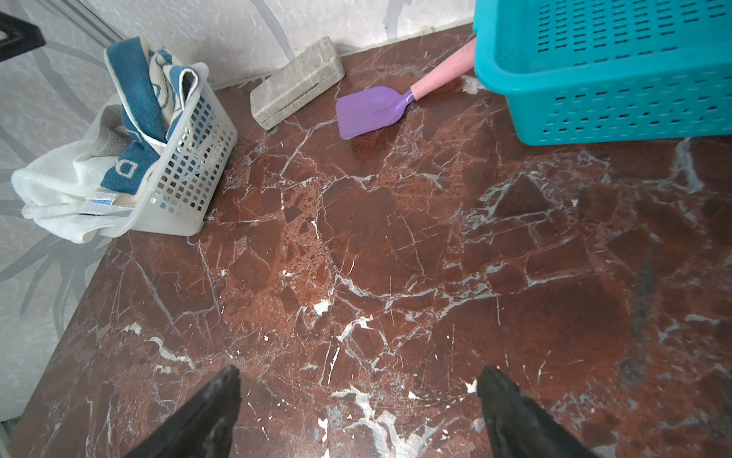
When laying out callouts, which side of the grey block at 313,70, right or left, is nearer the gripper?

right

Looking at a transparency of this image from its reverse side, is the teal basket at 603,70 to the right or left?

left

